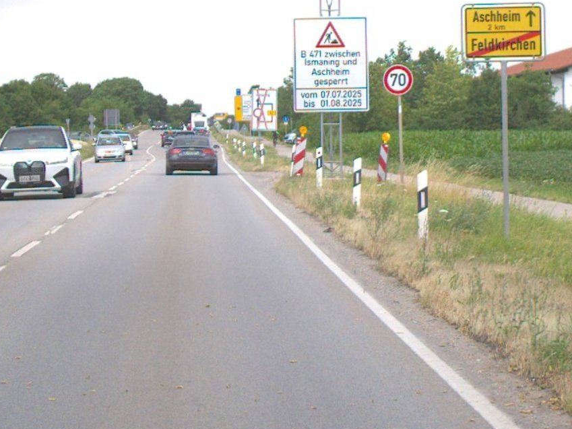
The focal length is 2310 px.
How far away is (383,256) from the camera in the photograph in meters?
27.9

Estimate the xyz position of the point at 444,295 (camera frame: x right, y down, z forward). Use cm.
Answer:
(141, 71, 2066)

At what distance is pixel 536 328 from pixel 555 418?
3.65 metres

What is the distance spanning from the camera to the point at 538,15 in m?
27.1

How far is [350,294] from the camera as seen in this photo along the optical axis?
21823 millimetres

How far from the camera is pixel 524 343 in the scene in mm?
15525

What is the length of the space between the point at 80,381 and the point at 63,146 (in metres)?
39.6

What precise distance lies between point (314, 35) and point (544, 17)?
33.9 meters

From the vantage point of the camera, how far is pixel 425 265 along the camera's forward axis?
24.4 metres

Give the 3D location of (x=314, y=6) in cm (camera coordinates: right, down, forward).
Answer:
(75, -549, 6115)

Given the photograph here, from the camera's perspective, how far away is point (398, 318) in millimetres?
19268

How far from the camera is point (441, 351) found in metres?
16.4

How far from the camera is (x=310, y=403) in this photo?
42.9 feet

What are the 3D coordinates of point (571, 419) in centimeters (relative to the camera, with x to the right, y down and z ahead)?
(152, 108, 1236)

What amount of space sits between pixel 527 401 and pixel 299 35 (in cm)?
4832

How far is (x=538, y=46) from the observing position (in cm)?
2712

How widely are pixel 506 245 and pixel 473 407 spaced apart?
1404 cm
